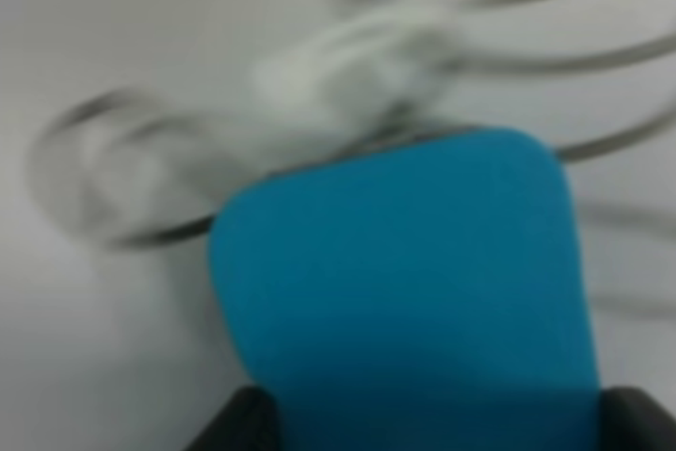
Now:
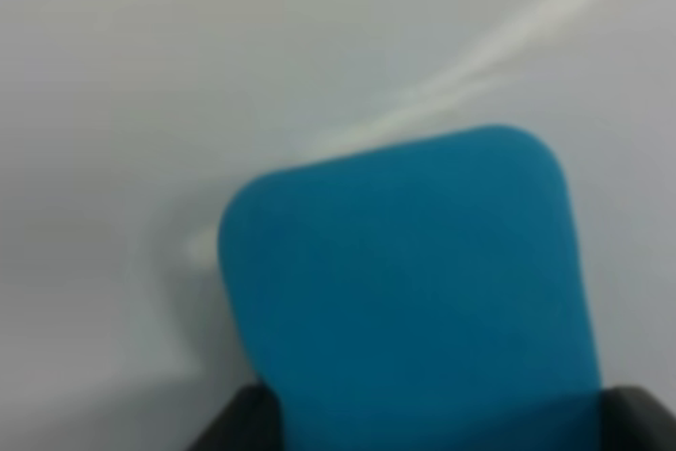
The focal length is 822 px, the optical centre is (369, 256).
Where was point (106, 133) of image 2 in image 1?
out of view
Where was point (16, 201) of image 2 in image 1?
out of view
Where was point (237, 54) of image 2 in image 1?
out of view
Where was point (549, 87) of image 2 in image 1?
out of view
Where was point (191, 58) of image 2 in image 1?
out of view
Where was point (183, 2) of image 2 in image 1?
out of view
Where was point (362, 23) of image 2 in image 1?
out of view
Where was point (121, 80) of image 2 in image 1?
out of view
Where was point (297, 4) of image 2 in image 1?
out of view
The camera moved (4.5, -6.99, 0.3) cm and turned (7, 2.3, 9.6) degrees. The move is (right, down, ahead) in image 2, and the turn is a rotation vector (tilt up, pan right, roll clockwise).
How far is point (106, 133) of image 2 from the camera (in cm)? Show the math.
Match in image 1: out of view, so can't triangulate
Estimated depth ≈ 12.1 cm
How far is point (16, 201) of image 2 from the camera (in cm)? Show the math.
Match in image 1: out of view, so can't triangulate
Estimated depth ≈ 12.1 cm
